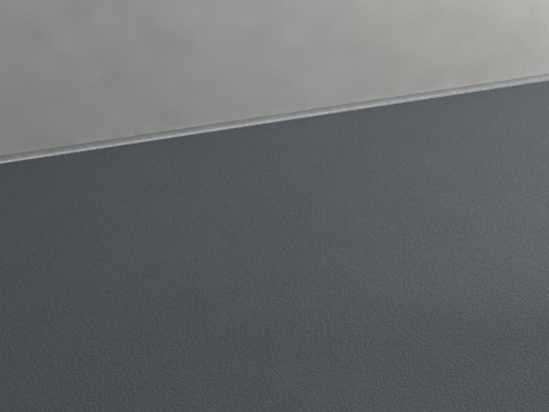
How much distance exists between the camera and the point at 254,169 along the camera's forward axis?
4.94m

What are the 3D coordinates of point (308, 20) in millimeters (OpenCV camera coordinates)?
(180, -978, 5107)

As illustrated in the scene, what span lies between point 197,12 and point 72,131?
0.92 metres

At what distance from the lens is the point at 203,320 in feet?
13.0

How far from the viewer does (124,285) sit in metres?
4.21

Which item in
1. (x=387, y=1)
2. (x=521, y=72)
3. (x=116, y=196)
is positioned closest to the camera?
(x=116, y=196)

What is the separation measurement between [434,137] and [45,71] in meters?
2.02

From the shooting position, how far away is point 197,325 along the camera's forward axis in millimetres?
3949

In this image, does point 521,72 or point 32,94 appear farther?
point 521,72

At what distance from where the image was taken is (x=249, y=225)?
4514mm

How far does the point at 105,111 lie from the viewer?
5164mm

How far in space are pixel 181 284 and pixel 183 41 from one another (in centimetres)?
146

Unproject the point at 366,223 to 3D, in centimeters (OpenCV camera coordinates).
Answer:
(42, 8, 446)

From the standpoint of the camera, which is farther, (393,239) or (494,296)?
(393,239)

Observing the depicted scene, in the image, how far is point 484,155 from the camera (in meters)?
4.90

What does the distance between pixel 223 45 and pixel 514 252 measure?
74.4 inches

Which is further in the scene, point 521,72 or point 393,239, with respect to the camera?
point 521,72

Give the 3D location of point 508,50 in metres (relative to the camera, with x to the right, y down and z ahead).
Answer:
(1.33, -0.88, 5.43)

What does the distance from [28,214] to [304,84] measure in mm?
1599

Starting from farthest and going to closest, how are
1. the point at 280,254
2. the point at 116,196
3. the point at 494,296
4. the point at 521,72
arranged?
the point at 521,72, the point at 116,196, the point at 280,254, the point at 494,296

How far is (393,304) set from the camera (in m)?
3.96

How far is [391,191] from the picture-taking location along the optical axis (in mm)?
4669

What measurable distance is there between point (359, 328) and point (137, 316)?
90cm
